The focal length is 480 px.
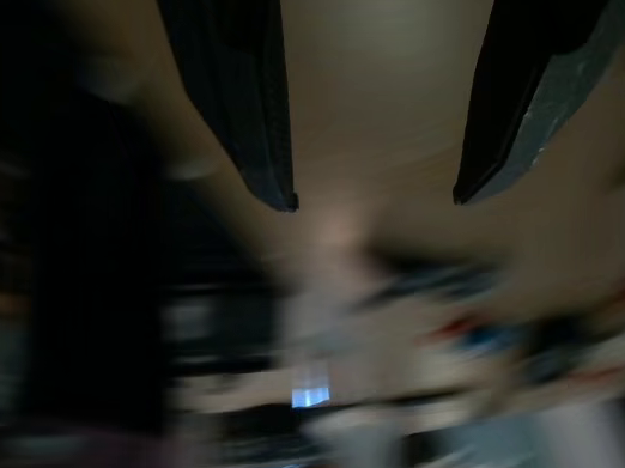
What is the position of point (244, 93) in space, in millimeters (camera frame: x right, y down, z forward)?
(-10, -20, 70)

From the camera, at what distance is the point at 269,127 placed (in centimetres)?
7.6

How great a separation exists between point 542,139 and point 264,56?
0.150ft

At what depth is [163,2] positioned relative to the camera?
6.8 cm

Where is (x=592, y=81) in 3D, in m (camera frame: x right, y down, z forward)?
(0.040, -0.022, 0.067)

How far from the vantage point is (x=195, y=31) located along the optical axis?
0.068m

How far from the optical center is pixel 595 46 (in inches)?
2.47

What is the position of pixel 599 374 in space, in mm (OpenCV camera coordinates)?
(621, 302, 968)

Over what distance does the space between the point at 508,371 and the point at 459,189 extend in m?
0.952

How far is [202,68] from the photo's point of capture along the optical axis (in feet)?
0.228

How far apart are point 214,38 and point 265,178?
0.026 metres

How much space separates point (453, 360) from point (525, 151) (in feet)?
2.743

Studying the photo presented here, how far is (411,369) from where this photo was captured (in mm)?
864

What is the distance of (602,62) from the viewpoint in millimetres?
65

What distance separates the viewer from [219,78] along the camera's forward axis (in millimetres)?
70

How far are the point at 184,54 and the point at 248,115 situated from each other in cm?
1.2

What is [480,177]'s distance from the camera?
0.088m
